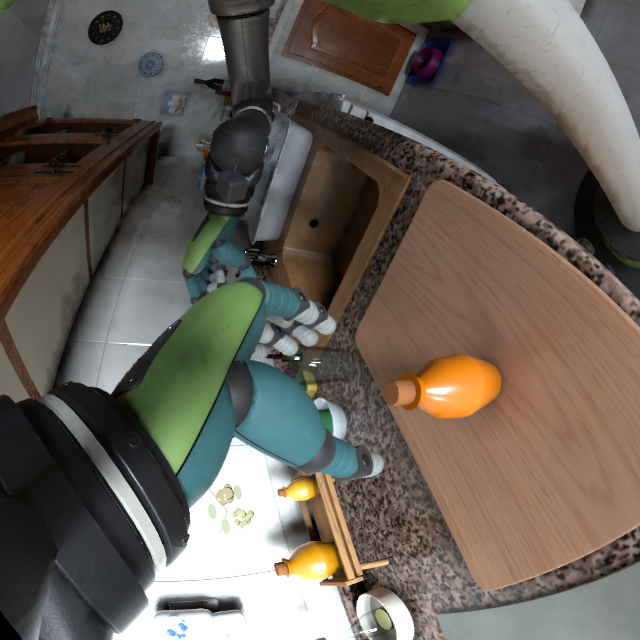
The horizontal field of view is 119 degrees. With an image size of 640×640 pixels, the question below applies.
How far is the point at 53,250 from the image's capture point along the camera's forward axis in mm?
464

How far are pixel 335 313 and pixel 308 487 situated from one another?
325 mm

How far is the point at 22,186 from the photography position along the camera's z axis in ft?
1.364

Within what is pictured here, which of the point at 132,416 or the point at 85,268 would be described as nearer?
the point at 132,416

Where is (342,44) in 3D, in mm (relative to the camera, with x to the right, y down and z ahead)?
(145, -1771, 1420)

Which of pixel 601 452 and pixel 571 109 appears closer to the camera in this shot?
pixel 601 452

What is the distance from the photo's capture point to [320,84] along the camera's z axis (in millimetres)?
1631

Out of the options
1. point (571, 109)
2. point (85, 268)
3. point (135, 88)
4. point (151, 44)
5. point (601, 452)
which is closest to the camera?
point (601, 452)

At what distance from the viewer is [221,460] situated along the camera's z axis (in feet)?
0.261

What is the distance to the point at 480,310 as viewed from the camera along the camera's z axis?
288 mm

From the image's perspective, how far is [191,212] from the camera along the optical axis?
4.139ft

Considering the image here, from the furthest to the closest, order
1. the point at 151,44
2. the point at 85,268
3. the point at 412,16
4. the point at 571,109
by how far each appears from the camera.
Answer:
the point at 151,44
the point at 85,268
the point at 571,109
the point at 412,16

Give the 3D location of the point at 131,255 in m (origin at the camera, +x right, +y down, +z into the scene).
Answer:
(-0.645, -0.221, 0.904)

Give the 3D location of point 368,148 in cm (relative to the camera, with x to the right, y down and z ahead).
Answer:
(9.3, -33.0, 52.5)

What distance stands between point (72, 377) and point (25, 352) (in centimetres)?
17.8

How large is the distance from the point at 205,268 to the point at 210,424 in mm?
395

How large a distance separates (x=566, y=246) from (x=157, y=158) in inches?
88.79

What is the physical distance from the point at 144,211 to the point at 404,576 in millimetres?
1480

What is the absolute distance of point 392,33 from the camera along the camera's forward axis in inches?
55.10

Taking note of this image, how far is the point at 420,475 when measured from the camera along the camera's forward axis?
0.361 metres

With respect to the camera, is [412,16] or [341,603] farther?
[341,603]

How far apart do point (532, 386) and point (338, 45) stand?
7.145 feet

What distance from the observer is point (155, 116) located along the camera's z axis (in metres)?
1.552
